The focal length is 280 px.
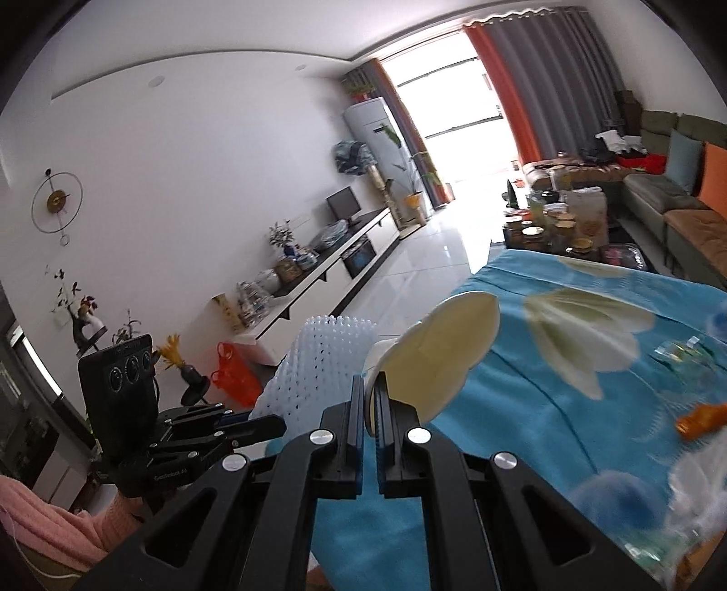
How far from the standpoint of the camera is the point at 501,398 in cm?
21.1

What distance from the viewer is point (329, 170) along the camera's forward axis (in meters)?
2.660

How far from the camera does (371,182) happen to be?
3.099 metres

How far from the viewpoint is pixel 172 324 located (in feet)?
4.727

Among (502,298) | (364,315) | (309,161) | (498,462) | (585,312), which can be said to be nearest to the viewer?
(498,462)

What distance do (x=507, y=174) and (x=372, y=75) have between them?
7.268 ft

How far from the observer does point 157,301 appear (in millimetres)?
1374

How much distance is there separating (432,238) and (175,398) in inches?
103.18

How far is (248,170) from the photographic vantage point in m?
1.905

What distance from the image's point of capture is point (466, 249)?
7.206 ft

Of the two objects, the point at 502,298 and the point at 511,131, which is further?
the point at 511,131

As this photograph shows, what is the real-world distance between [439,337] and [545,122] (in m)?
3.665

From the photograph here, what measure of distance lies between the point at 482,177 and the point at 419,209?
1.150 m

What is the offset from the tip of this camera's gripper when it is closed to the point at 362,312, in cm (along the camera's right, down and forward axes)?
(-3.0, -5.7, 192.4)

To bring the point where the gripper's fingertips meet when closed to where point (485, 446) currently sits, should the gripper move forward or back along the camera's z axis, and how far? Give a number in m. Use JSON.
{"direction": "forward", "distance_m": 0.054}

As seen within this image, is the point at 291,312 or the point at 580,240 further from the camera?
the point at 291,312

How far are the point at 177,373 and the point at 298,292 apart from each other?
97.4 centimetres

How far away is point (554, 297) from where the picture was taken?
0.903 ft

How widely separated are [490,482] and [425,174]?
372.2cm

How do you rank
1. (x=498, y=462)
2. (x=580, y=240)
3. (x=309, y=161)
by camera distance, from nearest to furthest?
(x=498, y=462) → (x=580, y=240) → (x=309, y=161)

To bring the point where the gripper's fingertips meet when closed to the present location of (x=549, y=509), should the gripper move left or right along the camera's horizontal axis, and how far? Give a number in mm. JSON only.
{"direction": "right", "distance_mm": 43}

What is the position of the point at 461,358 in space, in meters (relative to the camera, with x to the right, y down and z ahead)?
(0.047, 0.021, 0.131)

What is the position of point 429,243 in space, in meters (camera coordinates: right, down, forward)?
(0.619, -0.698, 2.629)

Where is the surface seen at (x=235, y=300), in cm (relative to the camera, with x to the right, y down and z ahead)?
(-91.8, -10.5, 180.6)

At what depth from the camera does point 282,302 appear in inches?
71.09

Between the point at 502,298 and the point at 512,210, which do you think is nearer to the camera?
the point at 502,298

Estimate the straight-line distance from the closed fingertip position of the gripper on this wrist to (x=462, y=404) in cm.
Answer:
13.5
